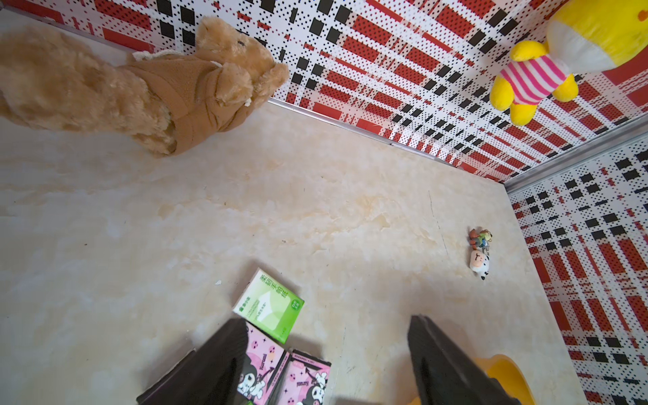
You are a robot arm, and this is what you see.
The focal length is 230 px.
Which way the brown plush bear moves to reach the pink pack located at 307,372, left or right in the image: right.
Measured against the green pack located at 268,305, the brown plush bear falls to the left in the image.
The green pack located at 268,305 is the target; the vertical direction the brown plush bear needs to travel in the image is down.
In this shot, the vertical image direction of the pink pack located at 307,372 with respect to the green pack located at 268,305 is down.
